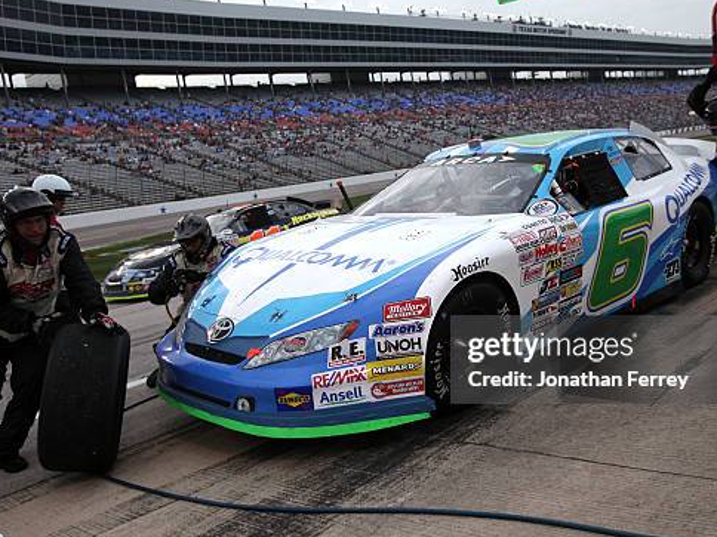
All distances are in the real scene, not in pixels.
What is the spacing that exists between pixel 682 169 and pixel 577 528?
435cm

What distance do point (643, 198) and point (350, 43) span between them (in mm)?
66869

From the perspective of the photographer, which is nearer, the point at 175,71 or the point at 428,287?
the point at 428,287

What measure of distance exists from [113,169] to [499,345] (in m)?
34.1

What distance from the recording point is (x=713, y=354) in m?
4.29

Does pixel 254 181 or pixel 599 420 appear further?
pixel 254 181

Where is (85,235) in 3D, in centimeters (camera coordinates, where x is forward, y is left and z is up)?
(2340, 937, 112)

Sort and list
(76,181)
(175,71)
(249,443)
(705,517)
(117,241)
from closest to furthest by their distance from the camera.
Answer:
(705,517), (249,443), (117,241), (76,181), (175,71)

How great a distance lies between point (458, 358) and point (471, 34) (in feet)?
267

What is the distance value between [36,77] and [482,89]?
47.4 meters

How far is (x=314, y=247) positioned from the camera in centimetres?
421

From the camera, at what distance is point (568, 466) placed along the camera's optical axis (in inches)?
121

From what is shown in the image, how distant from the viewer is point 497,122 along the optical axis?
206ft

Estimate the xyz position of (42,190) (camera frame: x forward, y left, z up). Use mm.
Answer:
(4734, 2194, 546)

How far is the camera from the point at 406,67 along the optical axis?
7343 cm

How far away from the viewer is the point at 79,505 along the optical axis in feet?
10.6

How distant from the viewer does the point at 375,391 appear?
3385 millimetres

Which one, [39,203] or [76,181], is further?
[76,181]

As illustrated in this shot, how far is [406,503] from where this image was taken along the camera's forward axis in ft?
9.46

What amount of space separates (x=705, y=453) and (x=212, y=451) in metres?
2.43

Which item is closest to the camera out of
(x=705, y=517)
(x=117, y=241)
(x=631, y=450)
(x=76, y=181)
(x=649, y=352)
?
(x=705, y=517)

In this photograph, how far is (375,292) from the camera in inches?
136

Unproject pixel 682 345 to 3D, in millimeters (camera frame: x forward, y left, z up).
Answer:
(4510, -2165, -515)
